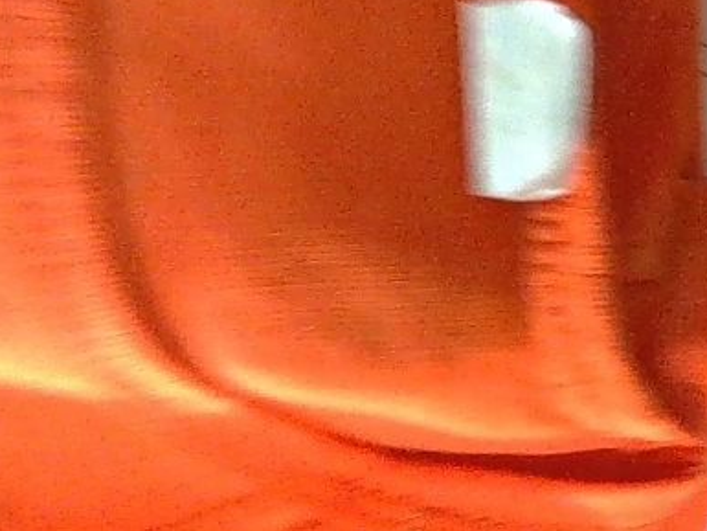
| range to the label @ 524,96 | 9.5 cm |
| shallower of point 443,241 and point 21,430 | point 443,241 |
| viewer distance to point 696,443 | 11.0 cm |
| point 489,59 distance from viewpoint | 9.5 cm |
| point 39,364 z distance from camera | 11.9 cm |
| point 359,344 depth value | 10.7 cm |
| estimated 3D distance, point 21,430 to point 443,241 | 8.2 cm |
